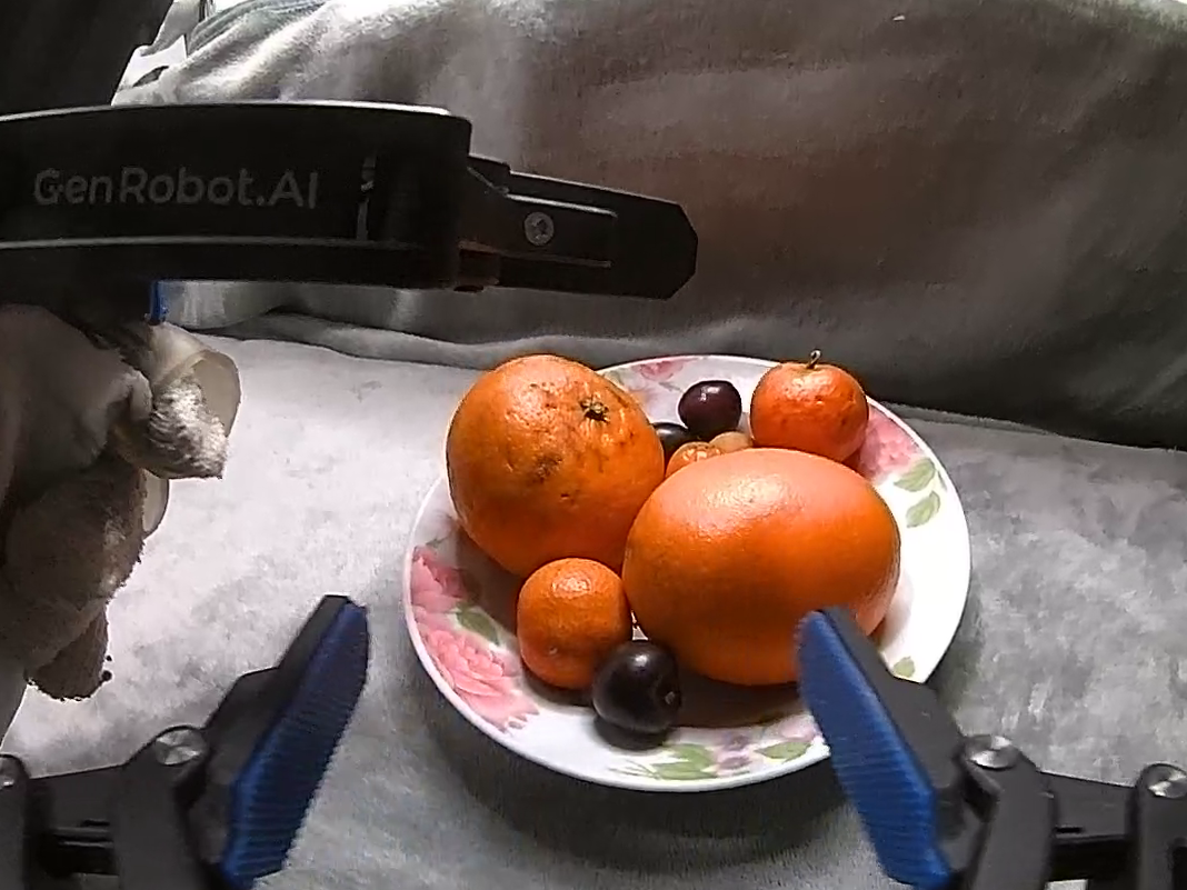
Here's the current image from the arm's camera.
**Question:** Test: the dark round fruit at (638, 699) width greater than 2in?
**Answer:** no

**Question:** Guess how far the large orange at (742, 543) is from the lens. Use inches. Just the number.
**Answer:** 6.2

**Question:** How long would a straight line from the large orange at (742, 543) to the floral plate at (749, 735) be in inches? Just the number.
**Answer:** 2.0

